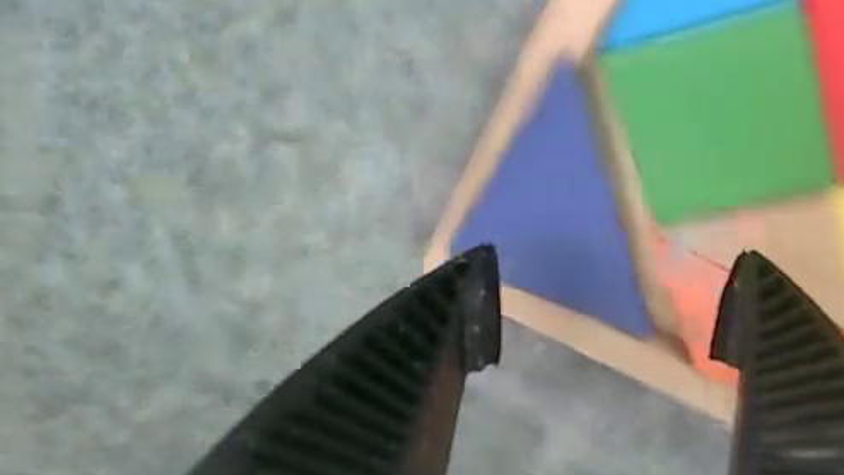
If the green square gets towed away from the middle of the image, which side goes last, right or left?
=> Left
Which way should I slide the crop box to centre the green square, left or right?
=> Right
